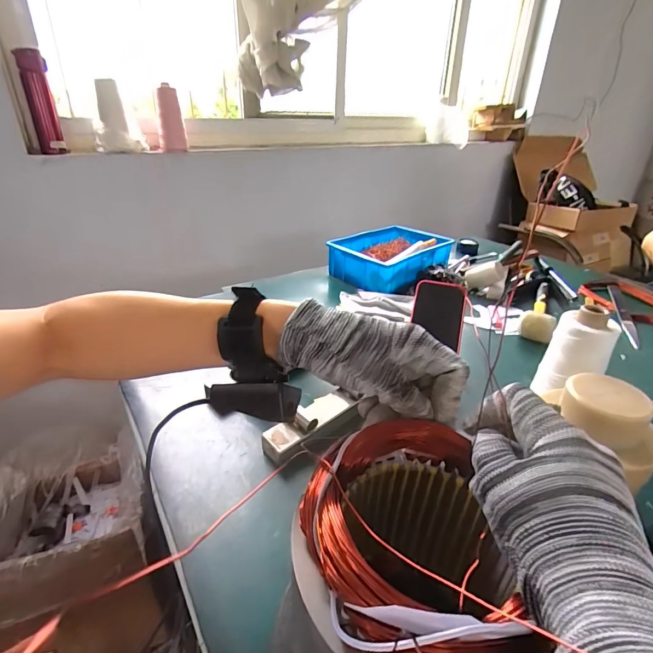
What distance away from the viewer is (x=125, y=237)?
1336 millimetres

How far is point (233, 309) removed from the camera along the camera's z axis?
28.5 cm

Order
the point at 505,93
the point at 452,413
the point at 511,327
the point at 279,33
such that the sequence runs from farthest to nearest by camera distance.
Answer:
the point at 505,93, the point at 279,33, the point at 511,327, the point at 452,413

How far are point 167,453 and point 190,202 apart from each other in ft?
3.067

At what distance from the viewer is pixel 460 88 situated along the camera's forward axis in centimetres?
204.1

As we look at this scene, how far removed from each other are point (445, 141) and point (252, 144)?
847 millimetres

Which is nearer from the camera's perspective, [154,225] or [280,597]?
[280,597]

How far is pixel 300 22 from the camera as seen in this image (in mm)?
1025

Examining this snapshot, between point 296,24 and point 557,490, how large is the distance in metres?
1.252

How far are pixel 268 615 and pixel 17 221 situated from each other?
5.212 ft

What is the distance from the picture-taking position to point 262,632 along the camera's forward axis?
0.309m

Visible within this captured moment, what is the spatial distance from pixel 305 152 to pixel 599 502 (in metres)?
1.327

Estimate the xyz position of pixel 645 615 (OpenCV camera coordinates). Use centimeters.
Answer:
(11.1, 10.1, 14.1)

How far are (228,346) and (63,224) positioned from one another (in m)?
1.411

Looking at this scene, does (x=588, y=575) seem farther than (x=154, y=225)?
No

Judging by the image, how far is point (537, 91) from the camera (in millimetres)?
1857

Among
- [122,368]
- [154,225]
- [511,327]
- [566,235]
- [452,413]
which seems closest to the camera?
[452,413]

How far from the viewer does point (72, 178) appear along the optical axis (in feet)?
3.873

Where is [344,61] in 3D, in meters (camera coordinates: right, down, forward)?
(0.063, -0.990, 1.406)

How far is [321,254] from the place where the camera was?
146.5 centimetres

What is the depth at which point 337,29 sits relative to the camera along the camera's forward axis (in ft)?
4.058

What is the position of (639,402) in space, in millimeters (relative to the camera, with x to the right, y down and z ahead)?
(295, 71, 376)

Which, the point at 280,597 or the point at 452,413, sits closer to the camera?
the point at 452,413
